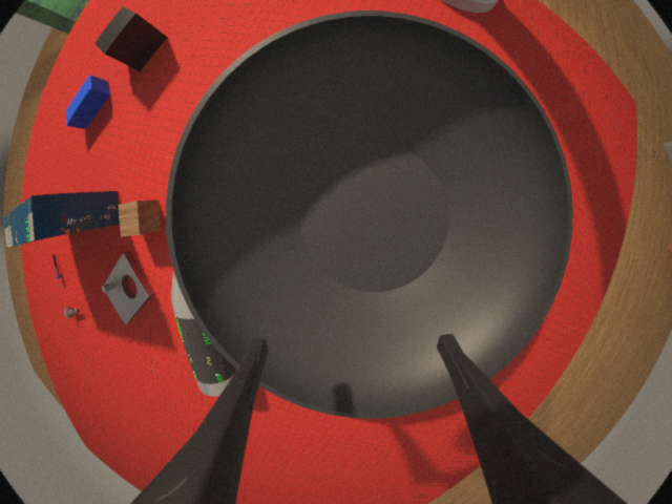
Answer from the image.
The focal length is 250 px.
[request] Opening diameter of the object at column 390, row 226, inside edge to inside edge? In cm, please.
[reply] Approximately 25 centimeters
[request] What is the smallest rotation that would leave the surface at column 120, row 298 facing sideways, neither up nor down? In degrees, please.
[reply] Approximately 89°
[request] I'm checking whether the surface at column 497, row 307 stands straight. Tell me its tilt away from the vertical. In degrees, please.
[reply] Approximately 45°
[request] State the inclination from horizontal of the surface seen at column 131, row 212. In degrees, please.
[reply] Approximately 1°
